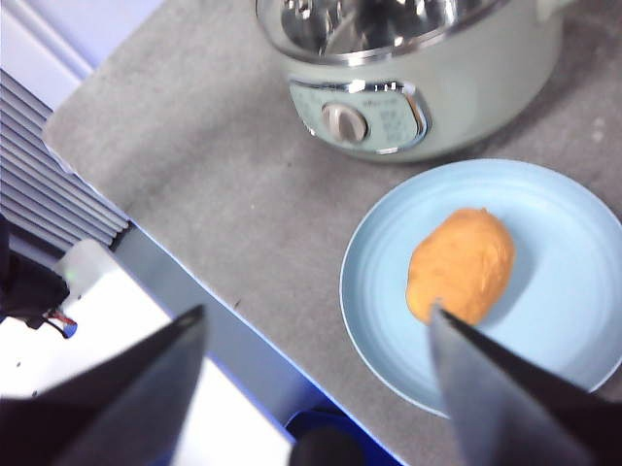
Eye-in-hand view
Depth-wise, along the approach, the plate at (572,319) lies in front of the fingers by 0.138 meters.
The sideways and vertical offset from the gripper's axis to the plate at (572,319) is 0.171 meters to the right and 0.090 meters down.
